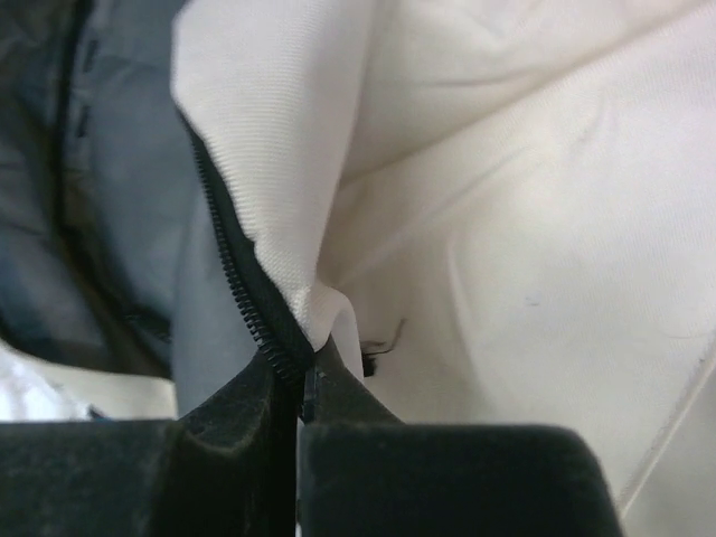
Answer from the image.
What's the camera's distance to point (509, 56) in inches? Reply in plain English.
=> Roughly 7.2 inches from the viewpoint.
How long would a straight line from point (492, 130) to point (107, 283) be in inches? Reply in plain English.
=> I get 9.5 inches.
What is the direct line distance between point (544, 244) and point (690, 451) in inches? Reply in plain English.
=> Just about 3.6 inches.
Next: depth of point (107, 283) minus depth of point (218, 207). Use inches. Reply in plain English.
=> 6.9 inches more distance.
